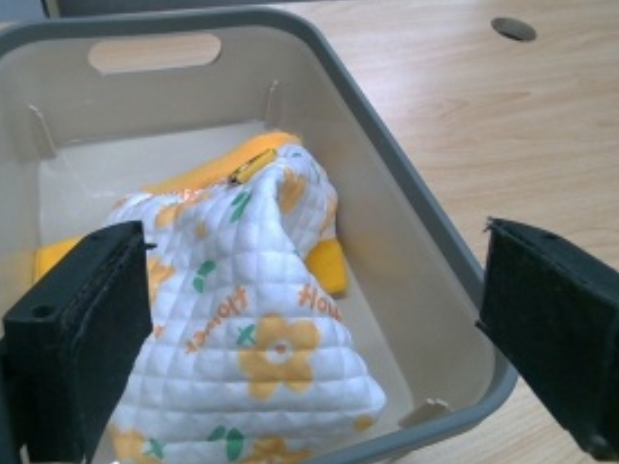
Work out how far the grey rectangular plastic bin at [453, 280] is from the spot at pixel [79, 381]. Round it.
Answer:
around 18 cm
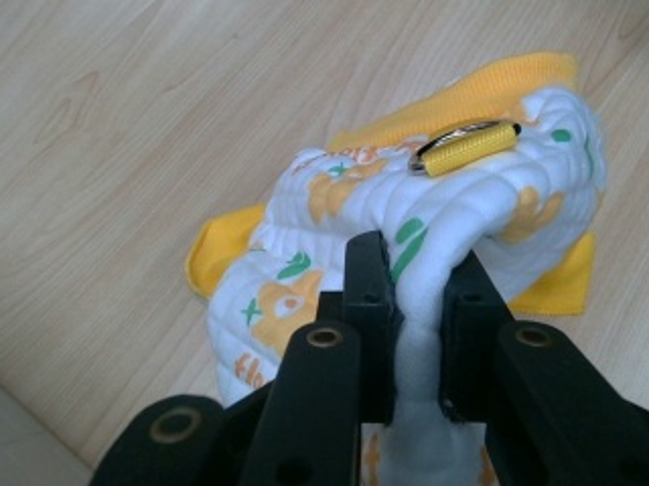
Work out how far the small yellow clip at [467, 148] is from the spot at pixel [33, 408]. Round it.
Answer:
around 27 cm
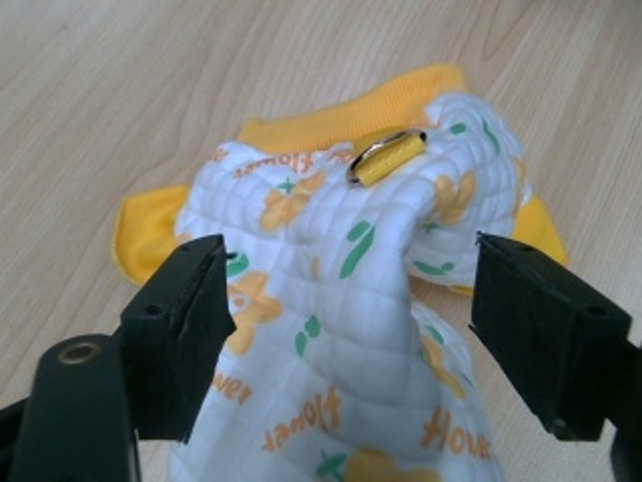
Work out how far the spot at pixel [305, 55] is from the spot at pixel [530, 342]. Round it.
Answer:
around 19 cm
